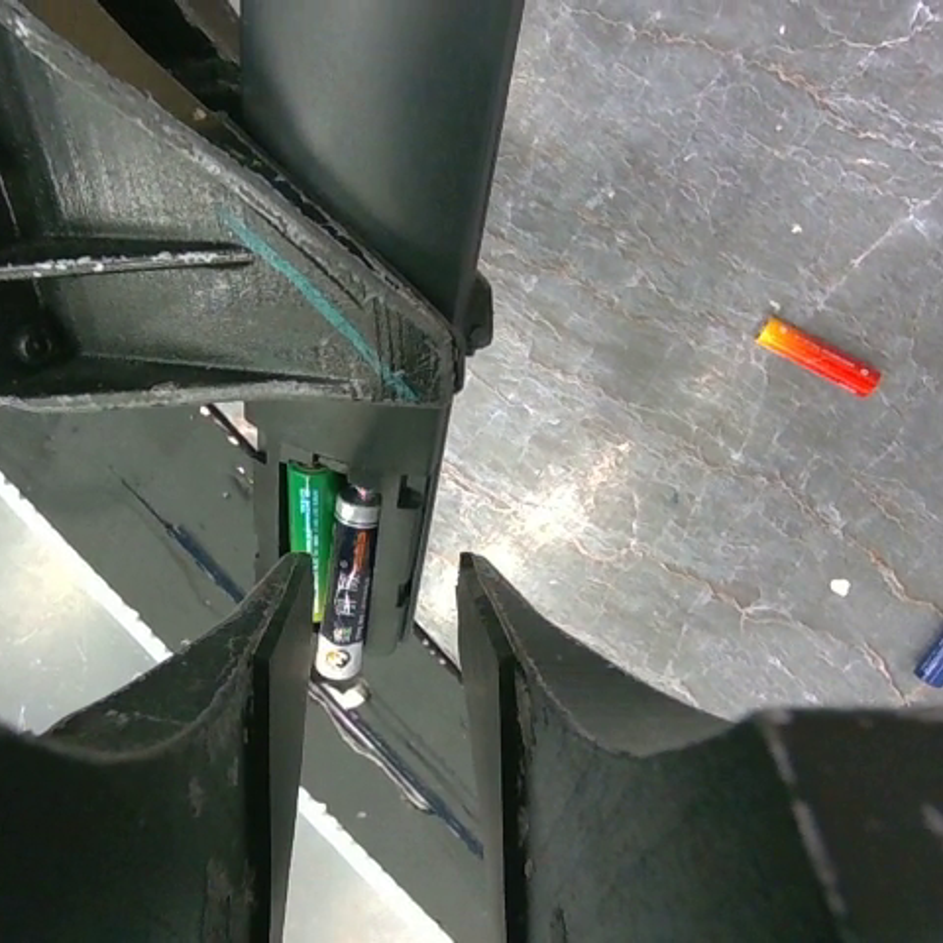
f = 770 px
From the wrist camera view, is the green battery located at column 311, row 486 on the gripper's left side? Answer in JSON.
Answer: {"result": true}
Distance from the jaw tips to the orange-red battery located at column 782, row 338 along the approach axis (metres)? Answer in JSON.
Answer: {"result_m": 0.122}
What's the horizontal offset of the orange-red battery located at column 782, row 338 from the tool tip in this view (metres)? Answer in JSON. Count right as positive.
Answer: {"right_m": 0.139}
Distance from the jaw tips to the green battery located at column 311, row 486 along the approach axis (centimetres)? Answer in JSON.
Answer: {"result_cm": 1.1}
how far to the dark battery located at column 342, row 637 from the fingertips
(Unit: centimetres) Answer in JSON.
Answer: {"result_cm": 2.3}
